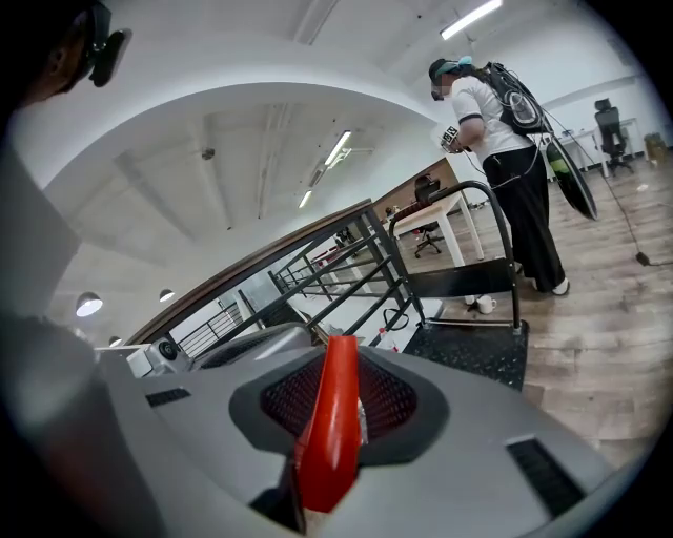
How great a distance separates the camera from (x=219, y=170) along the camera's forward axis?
2503 mm

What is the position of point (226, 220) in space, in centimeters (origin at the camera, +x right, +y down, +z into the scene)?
(-347.6, -149.2, 407.2)

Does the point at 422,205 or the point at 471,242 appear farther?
the point at 471,242

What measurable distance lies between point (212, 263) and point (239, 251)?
1010 millimetres

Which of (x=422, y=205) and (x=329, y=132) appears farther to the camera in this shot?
(x=329, y=132)

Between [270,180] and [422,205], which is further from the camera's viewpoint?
[270,180]

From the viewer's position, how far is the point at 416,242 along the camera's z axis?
3.084m

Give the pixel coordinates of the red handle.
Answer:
[331, 420]

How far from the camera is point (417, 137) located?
2.862 metres

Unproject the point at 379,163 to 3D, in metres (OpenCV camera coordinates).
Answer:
(1.075, -3.024, 3.959)

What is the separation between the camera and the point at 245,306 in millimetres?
4682

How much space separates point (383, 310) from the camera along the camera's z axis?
147.8 cm

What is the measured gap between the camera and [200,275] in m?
4.323

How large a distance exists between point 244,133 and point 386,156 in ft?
11.298

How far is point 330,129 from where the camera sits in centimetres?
296.7

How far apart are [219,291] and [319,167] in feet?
13.905

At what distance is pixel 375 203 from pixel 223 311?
6.443 metres

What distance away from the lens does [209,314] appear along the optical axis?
457.3 cm
